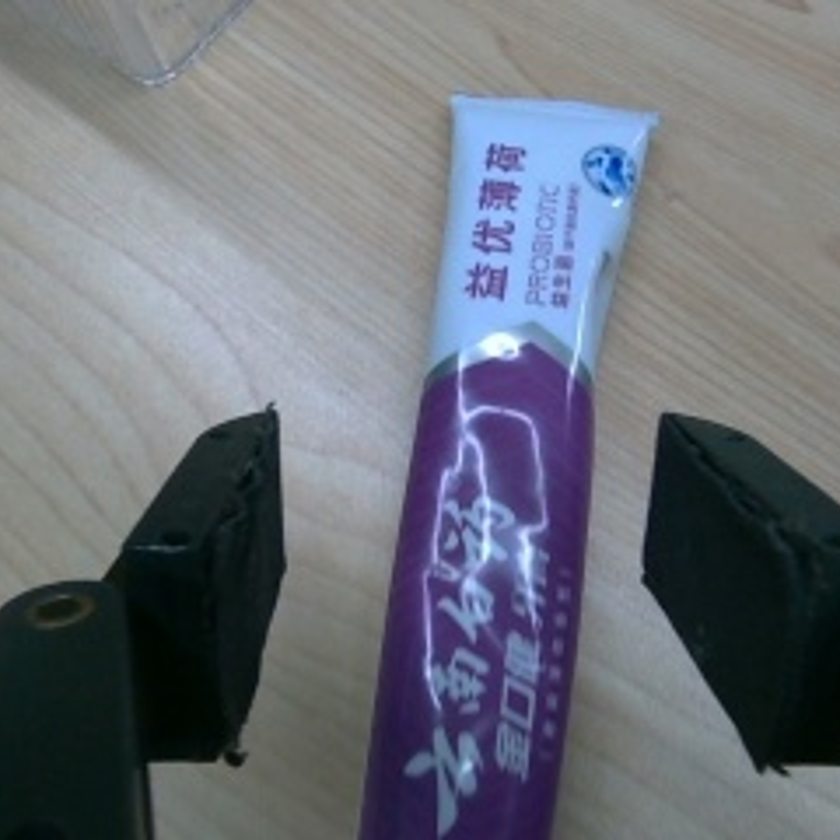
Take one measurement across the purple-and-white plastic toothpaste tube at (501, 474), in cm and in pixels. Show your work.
True size ~ 3.2 cm
Endpoints: (412, 463), (589, 485)
Size in the image = sqrt((589 - 412)**2 + (485 - 463)**2) = 178 px
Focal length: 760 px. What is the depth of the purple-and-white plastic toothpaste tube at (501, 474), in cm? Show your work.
Depth = focal length * true size / size in the image = 760 * 3.2 / 178 = 13.7 cm
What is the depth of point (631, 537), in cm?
15.2
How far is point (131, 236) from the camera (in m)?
0.174
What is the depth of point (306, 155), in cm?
17.8
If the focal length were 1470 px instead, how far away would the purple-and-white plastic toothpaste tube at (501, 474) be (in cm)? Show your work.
Depth = focal length * true size / size in the image = 1470 * 3.2 / 178 = 26.4 cm
